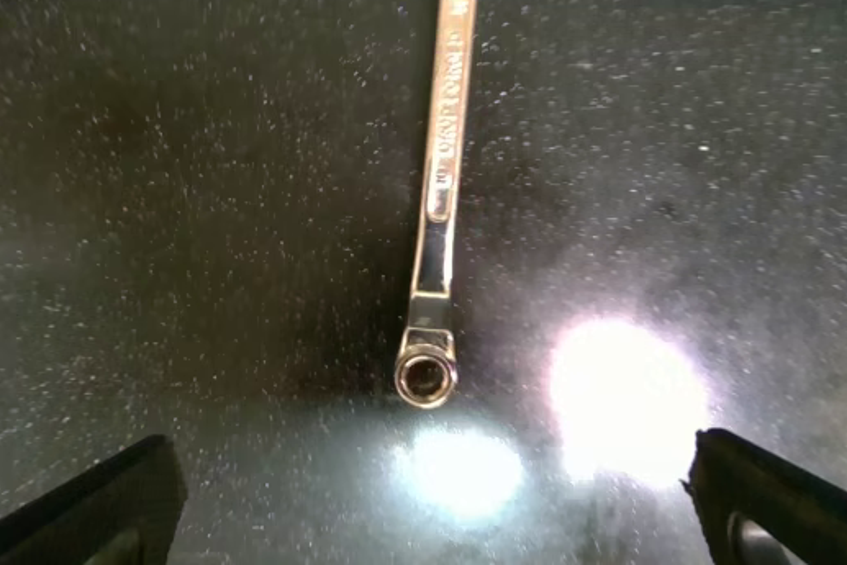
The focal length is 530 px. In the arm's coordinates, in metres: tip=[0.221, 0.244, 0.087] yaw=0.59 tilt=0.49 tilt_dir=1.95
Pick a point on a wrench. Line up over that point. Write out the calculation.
Wrench: pixel (444, 189)
Spot straight below the gripper: (414, 388)
Offset right in the picture ≈ 0.009 m
Offset up in the picture ≈ 0.064 m
Picture right, in the arm's axes = (cos(yaw), sin(yaw)) = (cos(0.59), sin(0.59)) = (0.831, 0.556)
Picture up, in the arm's axes = (-sin(yaw), cos(yaw)) = (-0.556, 0.831)
Move = offset right * picture right + offset up * picture up = 0.009 * (0.831, 0.556) + 0.064 * (-0.556, 0.831) = (-0.028, 0.058) m
New position = tip + move = (0.221, 0.244) + (-0.028, 0.058) = (0.193, 0.302) m
Distance to move = sqrt((-0.028)^2 + 0.058^2) = 0.064 m
Lined up before moving (within 0.02 m)? 0.064 >= 0.02, so no
